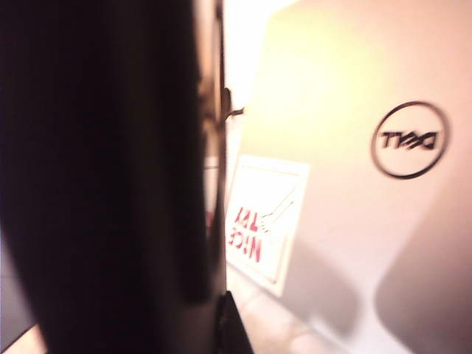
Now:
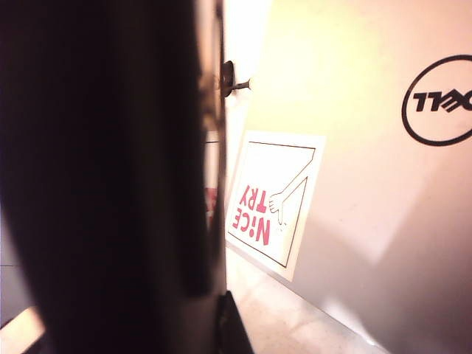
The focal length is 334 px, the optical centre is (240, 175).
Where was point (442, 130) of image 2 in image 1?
[404, 165]
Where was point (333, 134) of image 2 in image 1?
[315, 163]
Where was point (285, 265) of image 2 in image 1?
[275, 282]
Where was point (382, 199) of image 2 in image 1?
[356, 224]
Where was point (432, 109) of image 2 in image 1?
[395, 147]
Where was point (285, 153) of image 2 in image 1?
[274, 178]
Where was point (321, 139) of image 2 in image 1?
[305, 166]
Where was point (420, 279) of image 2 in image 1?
[387, 296]
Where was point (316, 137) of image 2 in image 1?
[300, 165]
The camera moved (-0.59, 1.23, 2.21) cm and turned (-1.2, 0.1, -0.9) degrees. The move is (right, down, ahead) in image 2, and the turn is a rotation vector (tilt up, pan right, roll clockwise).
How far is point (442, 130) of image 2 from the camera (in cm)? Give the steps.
In image 1: (404, 165)
Lens distortion: small
Corrected for the turn = (404, 165) rotated by (1.2, -0.1, 0.9) degrees = (404, 161)
Parallax in x = 404 - 442 = -38 px
Pixels from centre = 404 - 240 = 164 px
Depth = (focal length * move right - pixels from centre * move ahead) / parallax = (334 * (-0.59) - 164 * 2.21) / (-38) = (-197.06 - 362.44) / (-38) = -559.5 / (-38) = 14.7 cm
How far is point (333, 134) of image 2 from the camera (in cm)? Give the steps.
In image 1: (315, 163)
Lens distortion: small
Corrected for the turn = (315, 163) rotated by (1.2, -0.1, 0.9) degrees = (315, 157)
Parallax in y = 157 - 134 = 23 px
Pixels from centre = 157 - 175 = -18 px
Depth = (focal length * move down - pixels from centre * move ahead) / parallax = (334 * 1.23 - (-18) * 2.21) / 23 = (410.82 - (-39.78)) / 23 = 450.6 / 23 = 19.6 cm
